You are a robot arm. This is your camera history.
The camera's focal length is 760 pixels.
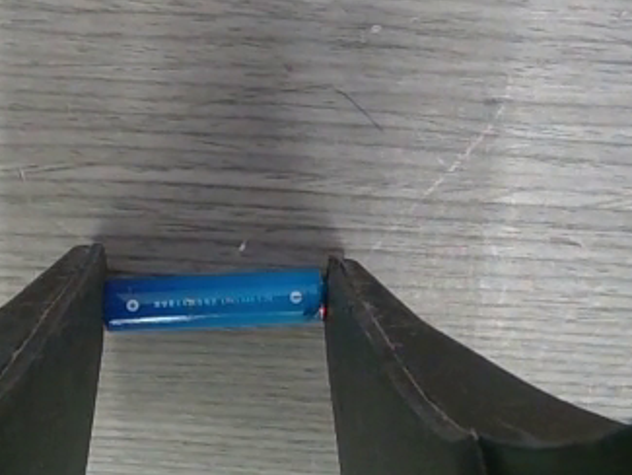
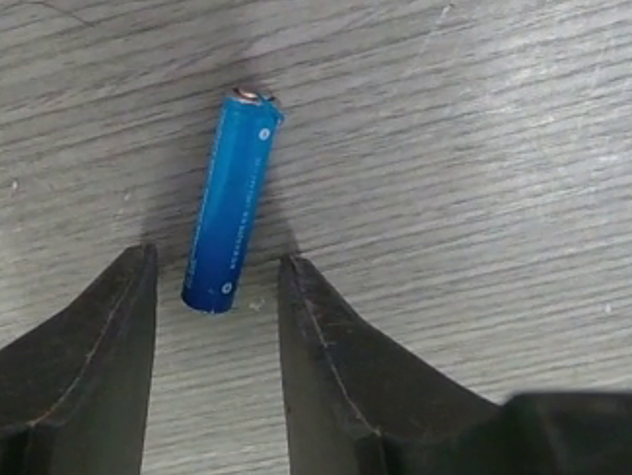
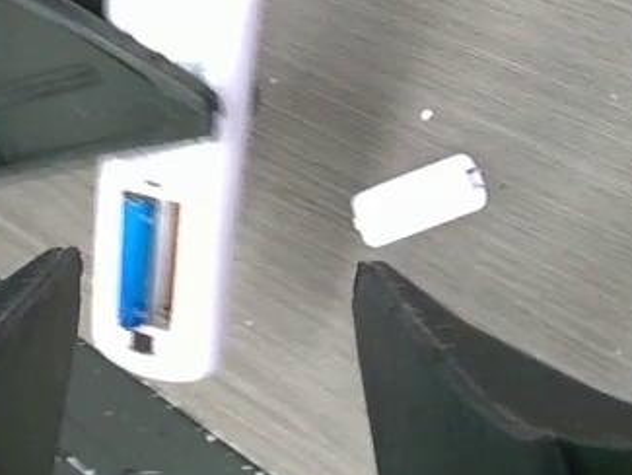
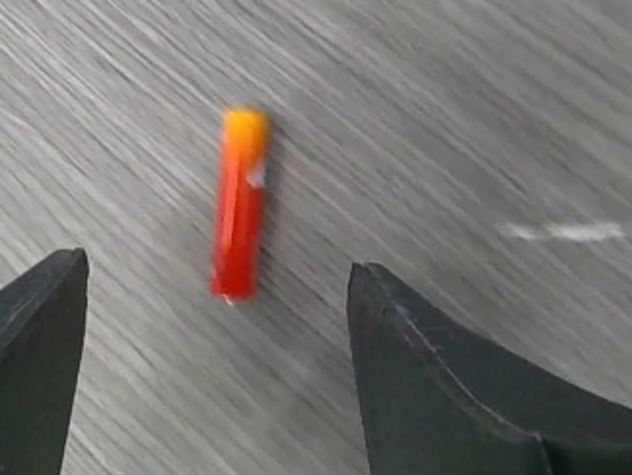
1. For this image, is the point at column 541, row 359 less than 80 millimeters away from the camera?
No
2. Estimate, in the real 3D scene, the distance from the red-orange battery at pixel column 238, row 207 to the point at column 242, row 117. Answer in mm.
20
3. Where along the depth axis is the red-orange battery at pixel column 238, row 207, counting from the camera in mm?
169
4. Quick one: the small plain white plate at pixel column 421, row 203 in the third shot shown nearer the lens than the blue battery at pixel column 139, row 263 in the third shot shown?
No
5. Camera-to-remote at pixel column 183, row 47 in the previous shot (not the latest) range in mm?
203
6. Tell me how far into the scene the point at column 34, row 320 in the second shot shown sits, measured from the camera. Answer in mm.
153
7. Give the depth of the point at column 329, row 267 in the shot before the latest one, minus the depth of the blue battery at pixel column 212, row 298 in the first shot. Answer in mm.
232
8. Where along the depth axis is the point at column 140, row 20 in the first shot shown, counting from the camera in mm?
137
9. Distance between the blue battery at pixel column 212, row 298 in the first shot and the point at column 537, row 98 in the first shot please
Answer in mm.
72
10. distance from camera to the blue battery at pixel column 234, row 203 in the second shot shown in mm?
138
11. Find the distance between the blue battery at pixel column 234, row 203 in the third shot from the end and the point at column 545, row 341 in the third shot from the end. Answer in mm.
70
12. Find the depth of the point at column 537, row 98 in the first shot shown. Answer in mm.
148
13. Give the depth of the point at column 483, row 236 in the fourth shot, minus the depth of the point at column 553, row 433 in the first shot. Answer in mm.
93
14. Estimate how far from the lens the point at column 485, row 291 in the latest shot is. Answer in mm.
165
